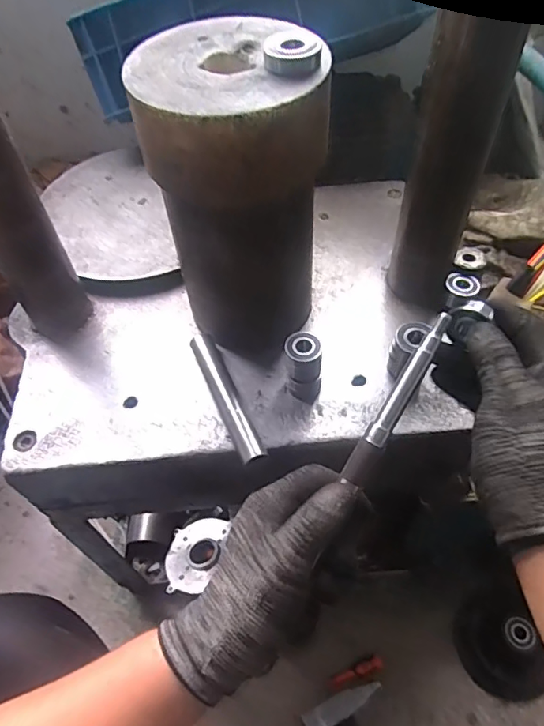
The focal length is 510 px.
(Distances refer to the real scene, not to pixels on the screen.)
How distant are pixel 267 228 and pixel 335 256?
213 mm

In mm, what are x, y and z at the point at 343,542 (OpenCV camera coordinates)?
(113, 284, 813)

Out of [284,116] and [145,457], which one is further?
[145,457]

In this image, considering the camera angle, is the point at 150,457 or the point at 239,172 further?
the point at 150,457

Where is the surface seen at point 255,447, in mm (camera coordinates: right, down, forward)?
(-14, 73, 443)

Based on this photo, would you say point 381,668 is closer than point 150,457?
No

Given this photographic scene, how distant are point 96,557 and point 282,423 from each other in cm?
35.7

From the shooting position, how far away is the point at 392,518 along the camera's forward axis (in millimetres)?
805

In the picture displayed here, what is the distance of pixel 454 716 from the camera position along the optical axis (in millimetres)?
714

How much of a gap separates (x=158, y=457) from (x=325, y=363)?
19.0cm

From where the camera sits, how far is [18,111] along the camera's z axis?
3.215 ft

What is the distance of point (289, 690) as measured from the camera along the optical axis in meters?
0.73

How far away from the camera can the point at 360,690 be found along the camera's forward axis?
2.372ft

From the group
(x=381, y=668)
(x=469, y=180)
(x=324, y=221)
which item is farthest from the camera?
(x=381, y=668)

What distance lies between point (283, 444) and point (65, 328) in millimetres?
276

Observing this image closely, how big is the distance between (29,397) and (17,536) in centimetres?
52.6

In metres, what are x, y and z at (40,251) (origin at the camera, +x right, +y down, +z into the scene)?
(-0.217, -0.105, 0.483)

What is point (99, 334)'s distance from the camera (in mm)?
561

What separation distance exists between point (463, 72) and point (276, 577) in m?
0.37

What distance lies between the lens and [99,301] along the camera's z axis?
0.58m

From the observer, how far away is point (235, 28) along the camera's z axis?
401mm

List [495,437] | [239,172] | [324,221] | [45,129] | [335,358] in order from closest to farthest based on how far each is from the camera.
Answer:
[495,437] → [239,172] → [335,358] → [324,221] → [45,129]

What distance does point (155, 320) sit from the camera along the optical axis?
57.3cm
